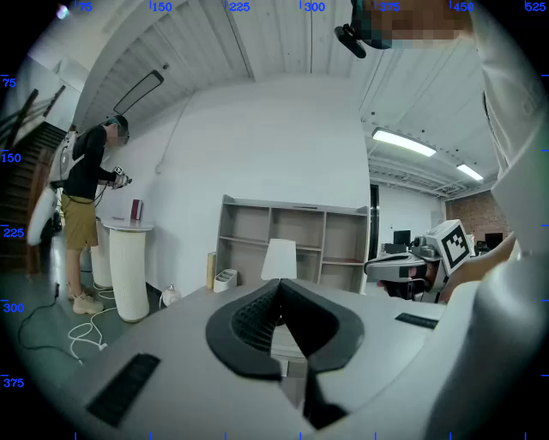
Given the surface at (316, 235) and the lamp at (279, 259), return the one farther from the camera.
Farther: the surface at (316, 235)
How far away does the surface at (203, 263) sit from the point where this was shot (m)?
Around 0.915 m.
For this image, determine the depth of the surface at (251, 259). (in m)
0.863 m.
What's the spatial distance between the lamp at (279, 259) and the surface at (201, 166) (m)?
I get 1.049 m.
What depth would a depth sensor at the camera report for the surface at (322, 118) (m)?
That's 0.920 m.
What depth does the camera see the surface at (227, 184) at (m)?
0.956 m, roughly.
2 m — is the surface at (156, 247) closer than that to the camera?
yes
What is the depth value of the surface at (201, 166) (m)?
Somewhere near 1.016 m.
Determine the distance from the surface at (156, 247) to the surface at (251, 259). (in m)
They're about 1.030 m apart.
